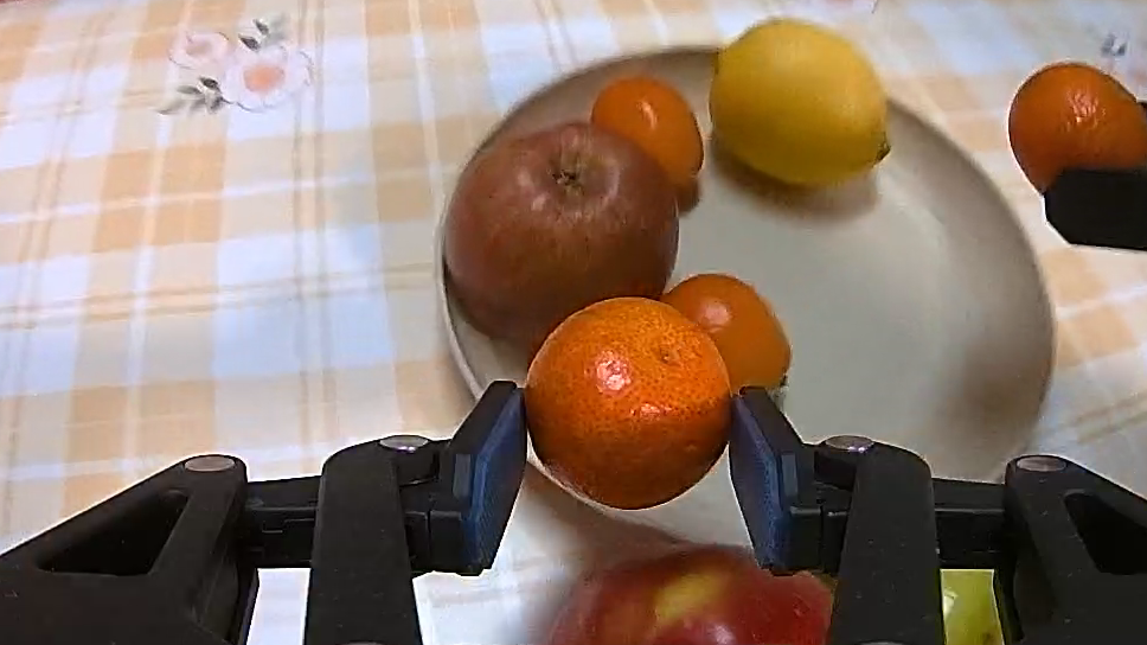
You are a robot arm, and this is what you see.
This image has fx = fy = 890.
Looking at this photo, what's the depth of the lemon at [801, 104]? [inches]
Around 11.4 inches.
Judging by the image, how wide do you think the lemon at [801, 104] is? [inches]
Probably around 2.5 inches.
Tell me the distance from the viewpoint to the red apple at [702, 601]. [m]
Close to 0.162 meters.
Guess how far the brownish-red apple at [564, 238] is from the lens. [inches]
9.0 inches or so.
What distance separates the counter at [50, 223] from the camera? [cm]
It's roughly 27.5 centimeters from the lens.
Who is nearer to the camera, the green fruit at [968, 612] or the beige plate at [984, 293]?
The green fruit is nearer.
